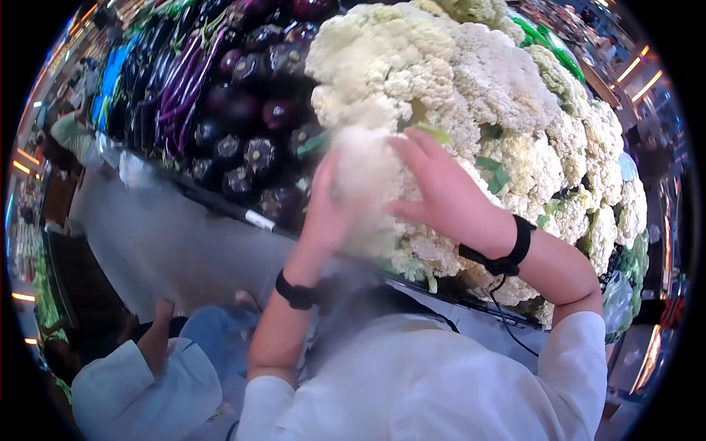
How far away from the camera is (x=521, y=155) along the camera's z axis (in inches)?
12.86

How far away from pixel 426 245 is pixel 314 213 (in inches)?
7.74

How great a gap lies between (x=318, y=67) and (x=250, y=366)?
1.571 feet

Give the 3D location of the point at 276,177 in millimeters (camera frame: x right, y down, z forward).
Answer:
(-170, -102, 493)

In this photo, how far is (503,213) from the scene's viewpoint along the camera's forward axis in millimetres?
198

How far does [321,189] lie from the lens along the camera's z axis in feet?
0.98

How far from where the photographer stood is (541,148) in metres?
0.31

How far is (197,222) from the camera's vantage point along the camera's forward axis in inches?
43.44

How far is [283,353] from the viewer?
28.4 cm

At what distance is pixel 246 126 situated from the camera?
0.45 m

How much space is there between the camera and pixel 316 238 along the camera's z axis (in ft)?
0.96

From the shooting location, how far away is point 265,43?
37.9 centimetres

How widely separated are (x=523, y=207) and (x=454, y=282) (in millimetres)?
241

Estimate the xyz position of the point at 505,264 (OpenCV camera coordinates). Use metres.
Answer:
(0.167, 0.046, 0.199)

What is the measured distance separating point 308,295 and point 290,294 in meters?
0.03

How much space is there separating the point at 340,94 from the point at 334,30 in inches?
4.13

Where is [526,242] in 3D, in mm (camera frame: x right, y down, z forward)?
(186, 22, 185)
